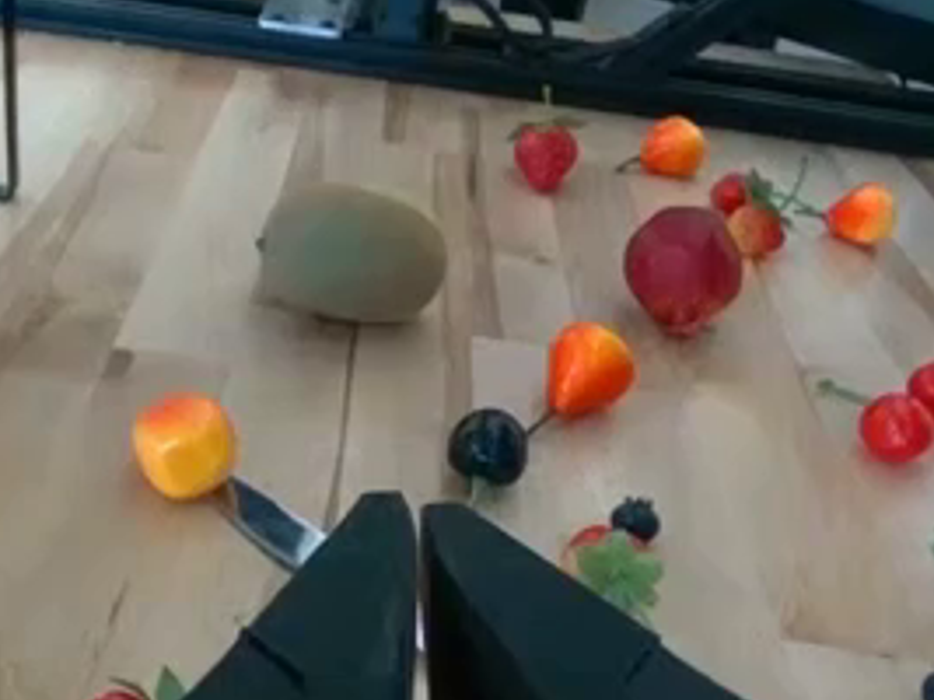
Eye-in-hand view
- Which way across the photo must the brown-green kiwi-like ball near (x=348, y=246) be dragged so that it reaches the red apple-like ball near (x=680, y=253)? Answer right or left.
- Right.
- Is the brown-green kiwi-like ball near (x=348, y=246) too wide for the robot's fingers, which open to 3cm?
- Yes.
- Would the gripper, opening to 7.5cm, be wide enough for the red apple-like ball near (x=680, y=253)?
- Yes.
